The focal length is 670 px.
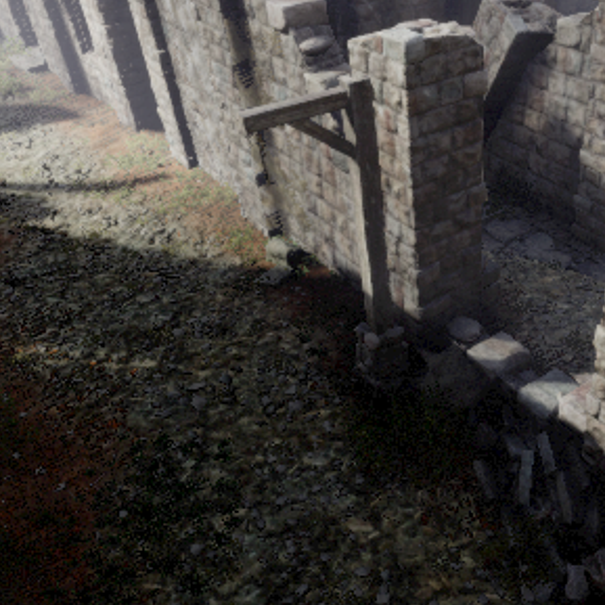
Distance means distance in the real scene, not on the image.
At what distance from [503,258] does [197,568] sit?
830 cm

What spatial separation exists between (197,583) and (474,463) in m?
3.73

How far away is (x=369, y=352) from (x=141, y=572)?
3991 mm

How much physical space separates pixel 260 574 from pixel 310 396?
305cm

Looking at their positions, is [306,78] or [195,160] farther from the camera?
[195,160]

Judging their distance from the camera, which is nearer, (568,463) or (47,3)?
(568,463)

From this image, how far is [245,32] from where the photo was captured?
40.6ft

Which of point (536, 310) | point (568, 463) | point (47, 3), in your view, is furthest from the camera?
point (47, 3)

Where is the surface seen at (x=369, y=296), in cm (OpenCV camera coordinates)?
(97, -8, 925)

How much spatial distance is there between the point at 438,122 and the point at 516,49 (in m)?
5.52

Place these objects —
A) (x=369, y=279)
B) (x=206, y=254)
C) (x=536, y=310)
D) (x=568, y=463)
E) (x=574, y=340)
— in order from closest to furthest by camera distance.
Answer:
1. (x=568, y=463)
2. (x=369, y=279)
3. (x=574, y=340)
4. (x=536, y=310)
5. (x=206, y=254)

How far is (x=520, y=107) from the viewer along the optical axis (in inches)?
545

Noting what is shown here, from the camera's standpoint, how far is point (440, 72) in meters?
8.36

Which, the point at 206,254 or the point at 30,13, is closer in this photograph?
the point at 206,254

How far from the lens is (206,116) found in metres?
16.4

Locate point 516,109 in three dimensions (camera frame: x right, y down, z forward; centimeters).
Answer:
(465, -418, 1399)

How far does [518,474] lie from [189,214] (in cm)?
1030

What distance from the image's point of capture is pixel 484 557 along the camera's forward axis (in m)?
7.67

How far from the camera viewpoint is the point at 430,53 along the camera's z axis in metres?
8.17

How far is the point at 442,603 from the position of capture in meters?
7.29

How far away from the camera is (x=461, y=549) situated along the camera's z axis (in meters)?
7.82

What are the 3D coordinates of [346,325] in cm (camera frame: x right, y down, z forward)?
(83, 41, 1182)

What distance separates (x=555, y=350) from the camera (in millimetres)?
10575
